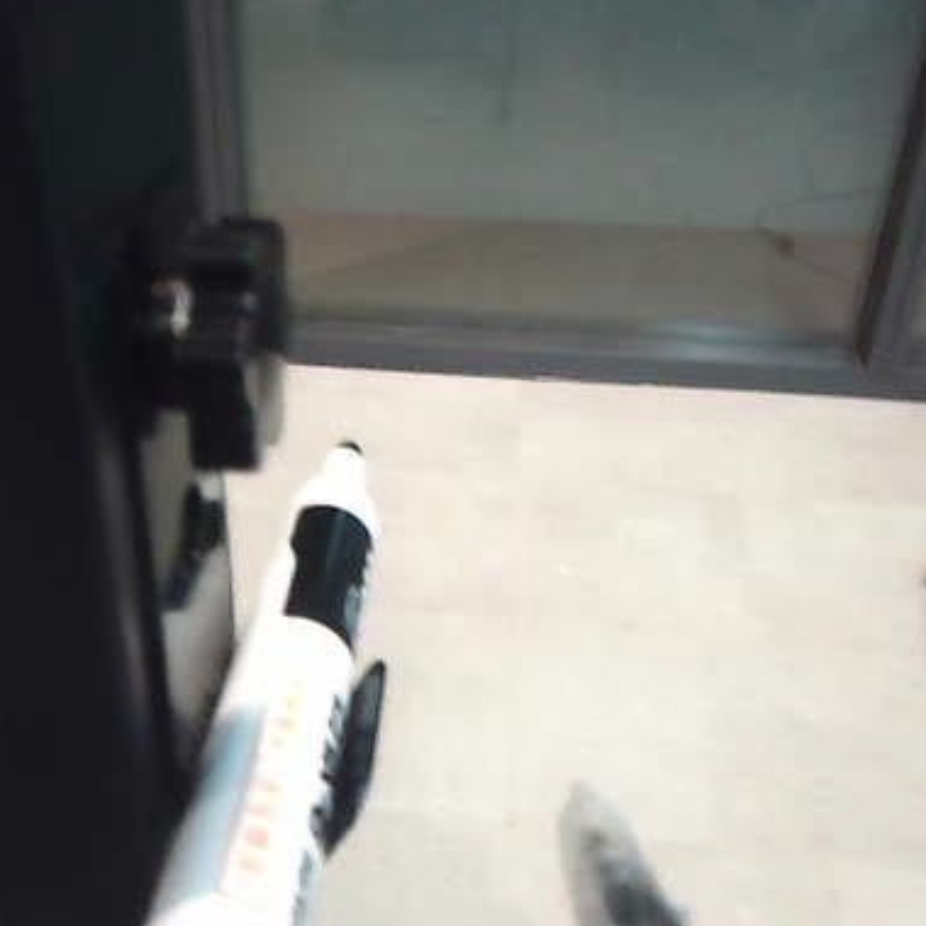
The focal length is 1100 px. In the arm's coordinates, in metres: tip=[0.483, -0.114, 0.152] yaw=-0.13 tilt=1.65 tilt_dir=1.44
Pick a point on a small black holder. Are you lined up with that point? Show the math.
Small black holder: at (352, 751)
Where the gripper would land if it went straight down: (258, 893)
Offset right in the image ≈ 0.008 m
Offset up in the image ≈ 0.021 m
Image right, in the arm's axes = (cos(yaw), sin(yaw)) = (cos(-0.13), sin(-0.13)) = (0.992, -0.130)
Image up, in the arm's axes = (-sin(yaw), cos(yaw)) = (0.130, 0.992)
Move = offset right × image right + offset up × image up = 0.008 × (0.992, -0.130) + 0.021 × (0.130, 0.992) = (0.011, 0.020) m
Target = tip + move = (0.483, -0.114) + (0.011, 0.020) = (0.494, -0.094) m
Length of the move = √(0.011² + 0.020²) = 0.023 m
Lined up (within 0.02 m)? 0.023 ≥ 0.02, so no
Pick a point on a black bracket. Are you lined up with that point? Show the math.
Black bracket: at (213, 337)
Where the gripper would land if it went straight down: (258, 893)
Offset right in the image ≈ -0.004 m
Offset up in the image ≈ 0.015 m
Image right, in the arm's axes = (cos(yaw), sin(yaw)) = (cos(-0.13), sin(-0.13)) = (0.992, -0.130)
Image up, in the arm's axes = (-sin(yaw), cos(yaw)) = (0.130, 0.992)
Move = offset right × image right + offset up × image up = -0.004 × (0.992, -0.130) + 0.015 × (0.130, 0.992) = (-0.002, 0.015) m
Target = tip + move = (0.483, -0.114) + (-0.002, 0.015) = (0.481, -0.099) m
Length of the move = √((-0.002)² + 0.015²) = 0.015 m
Lined up (within 0.02 m)? 0.015 < 0.02, so yes
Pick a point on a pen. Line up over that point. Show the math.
Pen: at (286, 739)
Where the gripper would land if it went straight down: (258, 893)
Offset right in the image ≈ 0.002 m
Offset up in the image ≈ 0.018 m
Image right, in the arm's axes = (cos(yaw), sin(yaw)) = (cos(-0.13), sin(-0.13)) = (0.992, -0.130)
Image up, in the arm's axes = (-sin(yaw), cos(yaw)) = (0.130, 0.992)
Move = offset right × image right + offset up × image up = 0.002 × (0.992, -0.130) + 0.018 × (0.130, 0.992) = (0.004, 0.018) m
Target = tip + move = (0.483, -0.114) + (0.004, 0.018) = (0.487, -0.096) m
Length of the move = √(0.004² + 0.018²) = 0.018 m
Lined up before moving (within 0.02 m)? 0.018 < 0.02, so yes
